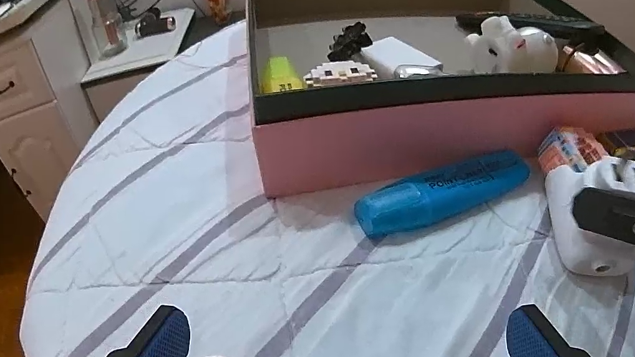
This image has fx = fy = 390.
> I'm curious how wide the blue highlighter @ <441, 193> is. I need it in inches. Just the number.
1.0
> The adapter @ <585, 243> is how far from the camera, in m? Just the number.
0.150
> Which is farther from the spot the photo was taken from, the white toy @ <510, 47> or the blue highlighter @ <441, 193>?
white toy
